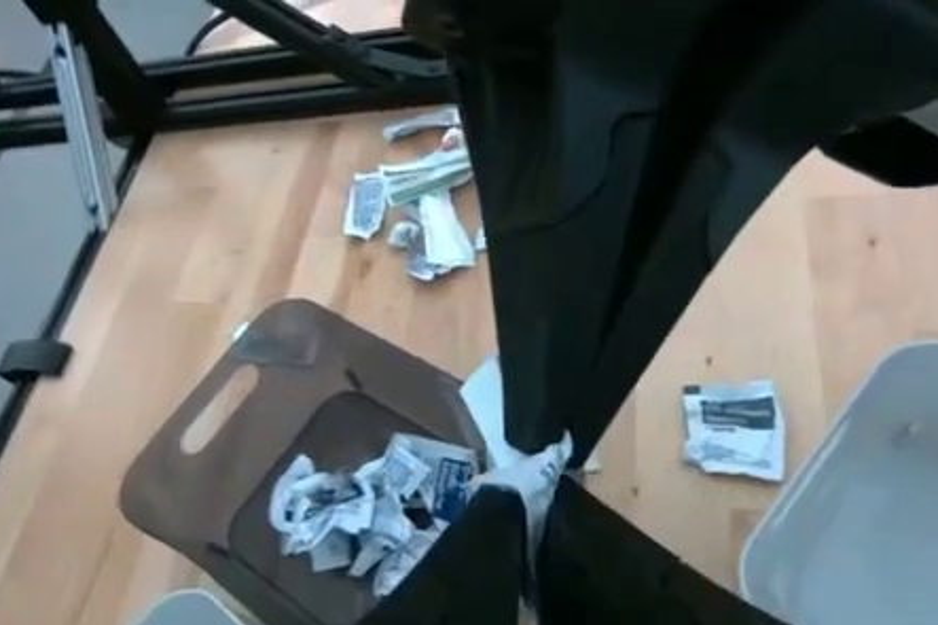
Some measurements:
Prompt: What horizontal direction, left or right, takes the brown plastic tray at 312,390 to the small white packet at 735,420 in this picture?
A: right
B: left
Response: A: right

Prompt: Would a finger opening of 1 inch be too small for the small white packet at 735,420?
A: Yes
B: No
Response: A: Yes

